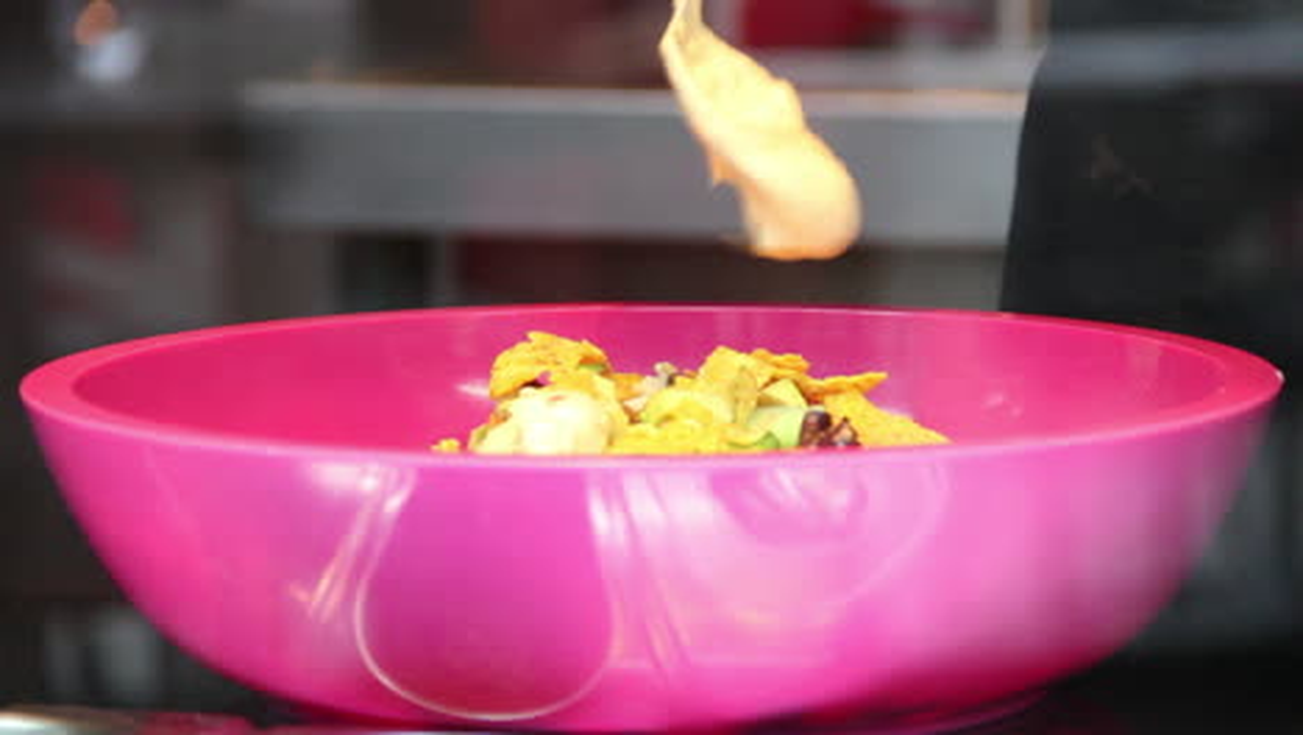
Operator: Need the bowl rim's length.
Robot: Approximately 11.8in.
